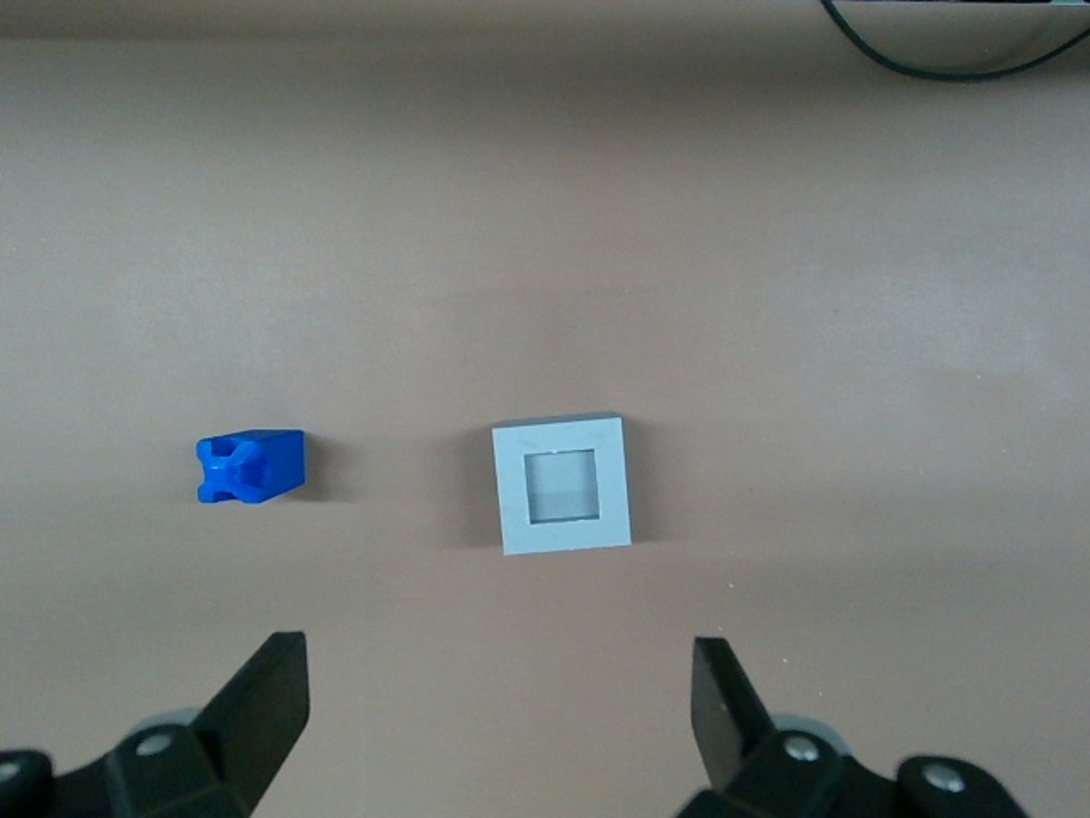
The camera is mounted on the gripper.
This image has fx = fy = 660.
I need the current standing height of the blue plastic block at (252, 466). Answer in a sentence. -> It stands 3.7 inches high.
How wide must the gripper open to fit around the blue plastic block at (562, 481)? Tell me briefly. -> About 3.6 inches, judging by the image.
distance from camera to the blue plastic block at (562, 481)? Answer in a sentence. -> I'd estimate 18.5 inches.
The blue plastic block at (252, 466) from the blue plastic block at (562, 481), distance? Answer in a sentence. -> It's about 8.7 inches.
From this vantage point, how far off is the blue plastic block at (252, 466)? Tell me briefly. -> Close to 18.3 inches.
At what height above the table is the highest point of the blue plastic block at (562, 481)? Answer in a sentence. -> Its top is 3.2 inches up.
